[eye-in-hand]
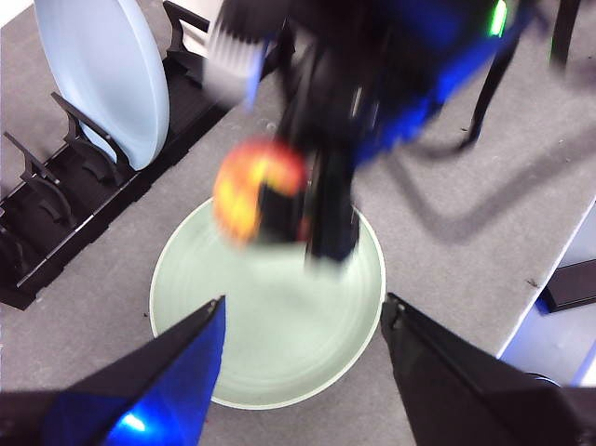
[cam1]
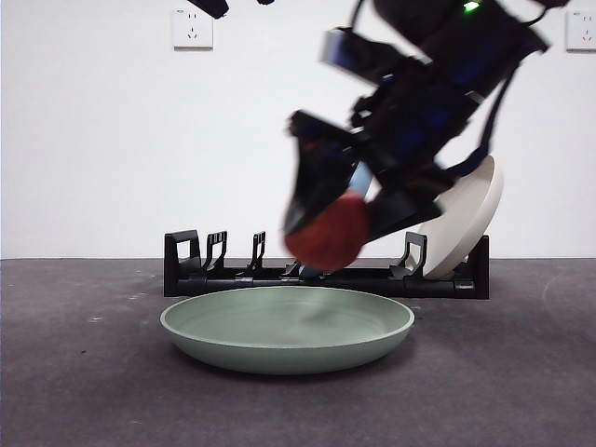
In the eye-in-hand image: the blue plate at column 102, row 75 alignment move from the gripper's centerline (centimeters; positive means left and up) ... 20.0, 6.3
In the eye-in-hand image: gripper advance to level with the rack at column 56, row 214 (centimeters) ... 29.6
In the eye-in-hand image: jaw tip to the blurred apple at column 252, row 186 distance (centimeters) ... 9.8
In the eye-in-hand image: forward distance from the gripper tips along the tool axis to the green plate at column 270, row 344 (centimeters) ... 17.5
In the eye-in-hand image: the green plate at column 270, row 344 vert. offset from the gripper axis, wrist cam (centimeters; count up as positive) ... -14.2
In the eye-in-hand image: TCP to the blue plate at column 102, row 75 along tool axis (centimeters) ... 33.2
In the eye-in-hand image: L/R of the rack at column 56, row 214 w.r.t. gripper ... left
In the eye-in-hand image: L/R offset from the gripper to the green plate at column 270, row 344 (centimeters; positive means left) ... 2.8
